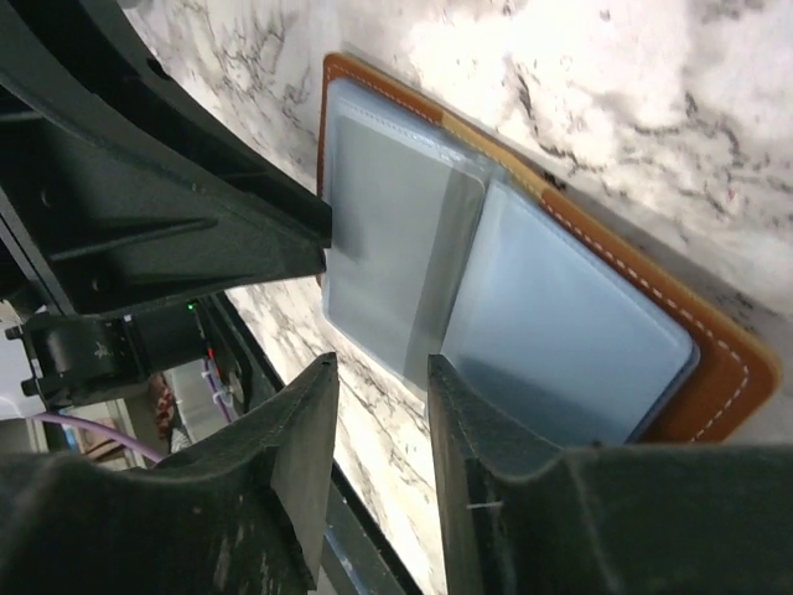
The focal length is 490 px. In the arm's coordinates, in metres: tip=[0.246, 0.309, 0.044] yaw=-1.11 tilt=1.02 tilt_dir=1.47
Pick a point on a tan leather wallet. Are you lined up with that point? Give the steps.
Tan leather wallet: pixel (736, 374)
Spot straight below the gripper: (430, 346)
Error right in the picture ≈ 0.083 m
Error up in the picture ≈ 0.027 m (as if seen from straight overhead; perspective puts the point's pixel below the landing spot)
Picture right, in the arm's axes = (cos(yaw), sin(yaw)) = (cos(-1.11), sin(-1.11)) = (0.445, -0.896)
Picture up, in the arm's axes = (-sin(yaw), cos(yaw)) = (0.896, 0.445)
Move = error right × picture right + error up × picture up = 0.083 × (0.445, -0.896) + 0.027 × (0.896, 0.445) = (0.061, -0.062) m
New position = tip + move = (0.246, 0.309) + (0.061, -0.062) = (0.307, 0.247) m
Length of the move = √(0.061² + (-0.062)²) = 0.087 m
Lined up (within 0.02 m)? 0.087 ≥ 0.02, so no
